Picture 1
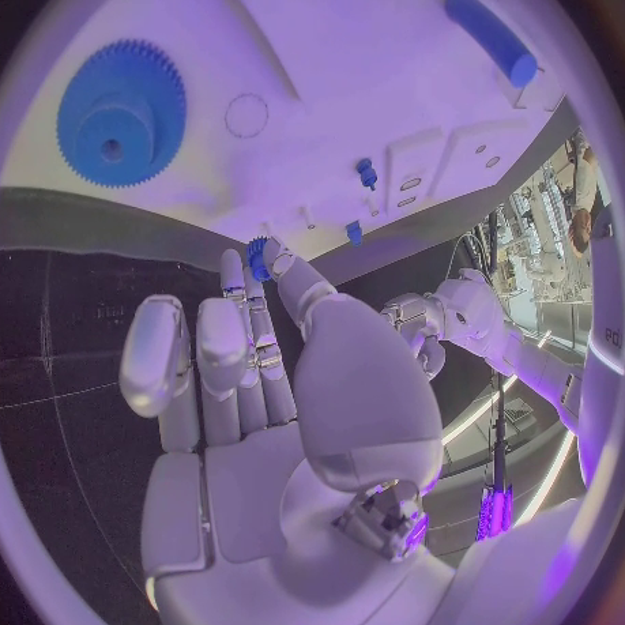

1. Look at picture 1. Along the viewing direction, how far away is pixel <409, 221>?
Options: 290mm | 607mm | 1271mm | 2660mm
290mm
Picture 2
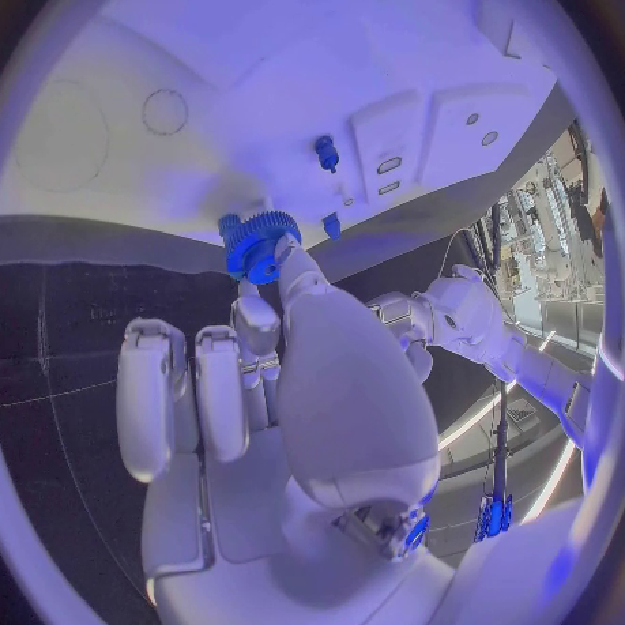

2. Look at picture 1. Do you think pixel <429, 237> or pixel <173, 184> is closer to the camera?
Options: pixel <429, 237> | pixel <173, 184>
pixel <173, 184>
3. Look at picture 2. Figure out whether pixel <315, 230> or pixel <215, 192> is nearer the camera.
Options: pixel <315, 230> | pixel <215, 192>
pixel <215, 192>
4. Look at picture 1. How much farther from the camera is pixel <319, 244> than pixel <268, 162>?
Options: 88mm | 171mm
171mm
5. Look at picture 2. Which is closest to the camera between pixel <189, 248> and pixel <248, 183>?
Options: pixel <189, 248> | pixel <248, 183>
pixel <248, 183>
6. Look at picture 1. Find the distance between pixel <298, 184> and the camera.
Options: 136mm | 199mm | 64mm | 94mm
136mm
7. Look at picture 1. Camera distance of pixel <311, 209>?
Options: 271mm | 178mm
178mm
